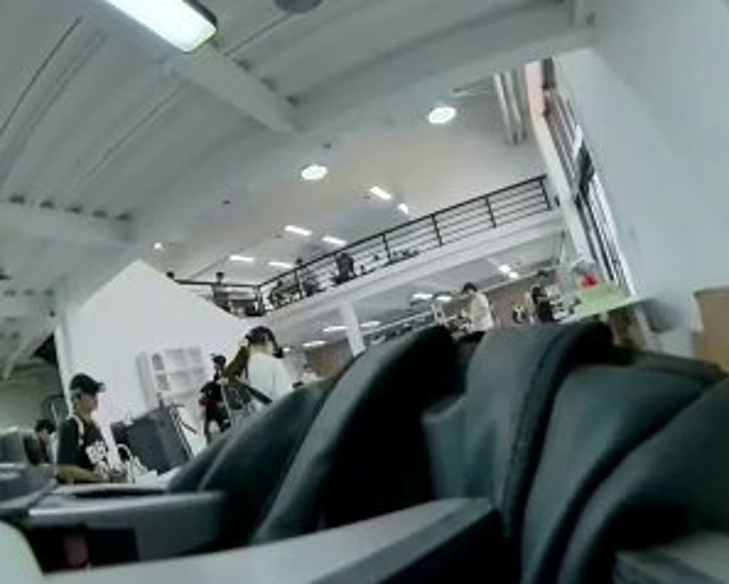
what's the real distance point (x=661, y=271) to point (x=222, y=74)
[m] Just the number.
2.782

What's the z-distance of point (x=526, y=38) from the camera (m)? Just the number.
1.794

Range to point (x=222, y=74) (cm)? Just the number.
195.1

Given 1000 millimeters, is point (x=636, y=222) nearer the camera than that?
no

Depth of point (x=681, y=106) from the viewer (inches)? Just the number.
39.5

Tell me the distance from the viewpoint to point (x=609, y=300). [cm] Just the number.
192.9

